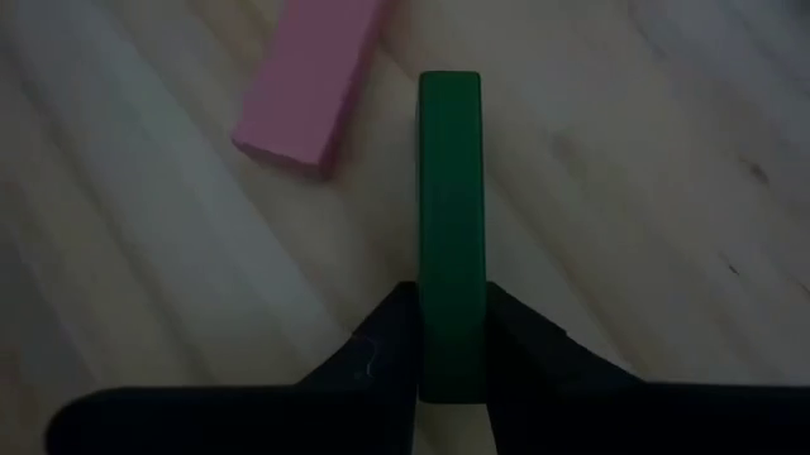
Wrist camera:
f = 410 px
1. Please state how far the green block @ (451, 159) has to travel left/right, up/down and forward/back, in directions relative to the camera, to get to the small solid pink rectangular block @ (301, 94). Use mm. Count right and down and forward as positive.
[-35, -19, 15]
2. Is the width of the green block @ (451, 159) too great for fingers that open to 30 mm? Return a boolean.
False
